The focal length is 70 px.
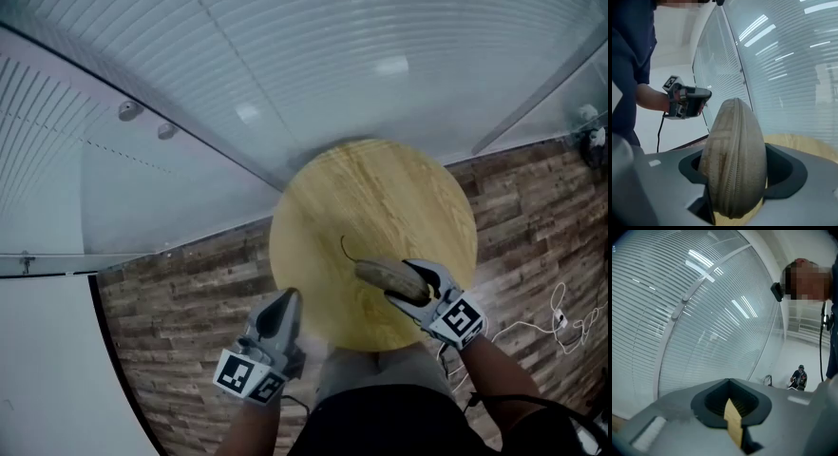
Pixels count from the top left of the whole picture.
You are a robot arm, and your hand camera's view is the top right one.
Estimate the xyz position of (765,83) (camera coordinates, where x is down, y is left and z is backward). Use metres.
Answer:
(-0.178, -0.242, -0.373)

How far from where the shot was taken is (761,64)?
1.168 ft

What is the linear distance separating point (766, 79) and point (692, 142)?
266.0 centimetres

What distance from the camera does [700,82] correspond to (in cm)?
169.5

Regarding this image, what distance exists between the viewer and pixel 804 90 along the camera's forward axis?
200mm

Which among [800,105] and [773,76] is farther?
[773,76]

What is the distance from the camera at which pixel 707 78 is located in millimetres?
1272

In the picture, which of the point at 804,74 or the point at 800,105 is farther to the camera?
the point at 800,105

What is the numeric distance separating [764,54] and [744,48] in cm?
19.8

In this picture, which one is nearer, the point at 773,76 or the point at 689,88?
the point at 689,88

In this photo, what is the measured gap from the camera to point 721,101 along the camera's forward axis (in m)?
0.983

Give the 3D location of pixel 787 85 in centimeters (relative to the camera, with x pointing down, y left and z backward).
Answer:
(-13.7, -30.9, -26.5)

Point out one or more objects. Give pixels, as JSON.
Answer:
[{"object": "tan glasses case", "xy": [736, 155]}]

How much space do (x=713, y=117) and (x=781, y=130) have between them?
52.71 inches

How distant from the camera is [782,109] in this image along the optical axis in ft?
1.059

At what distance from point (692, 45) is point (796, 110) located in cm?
307.9

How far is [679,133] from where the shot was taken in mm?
2217

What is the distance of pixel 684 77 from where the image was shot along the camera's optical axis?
6.816ft
